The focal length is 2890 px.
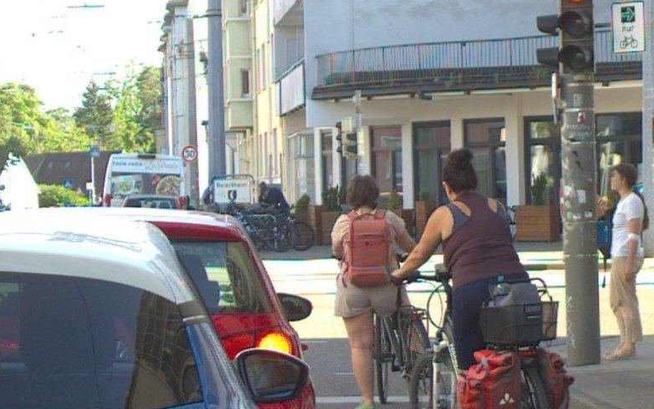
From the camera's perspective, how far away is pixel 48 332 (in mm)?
5770

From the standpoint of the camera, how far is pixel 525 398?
14.5 meters

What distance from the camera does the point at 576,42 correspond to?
74.3 metres

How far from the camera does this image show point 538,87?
220ft

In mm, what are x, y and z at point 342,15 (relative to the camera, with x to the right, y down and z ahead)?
(393, -4808, 74163)

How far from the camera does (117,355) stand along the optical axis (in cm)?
585

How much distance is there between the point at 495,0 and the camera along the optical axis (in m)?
74.1

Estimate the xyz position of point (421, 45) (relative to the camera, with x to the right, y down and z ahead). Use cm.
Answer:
(242, -406, 7397)

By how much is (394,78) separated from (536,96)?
15.8 feet

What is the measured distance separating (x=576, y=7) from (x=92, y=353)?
2721 inches

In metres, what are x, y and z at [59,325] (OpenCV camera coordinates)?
(-0.55, 0.25, 5.93)

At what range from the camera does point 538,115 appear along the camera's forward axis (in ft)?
231

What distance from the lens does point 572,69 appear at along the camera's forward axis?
65880 mm

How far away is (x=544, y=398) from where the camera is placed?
14.3 m
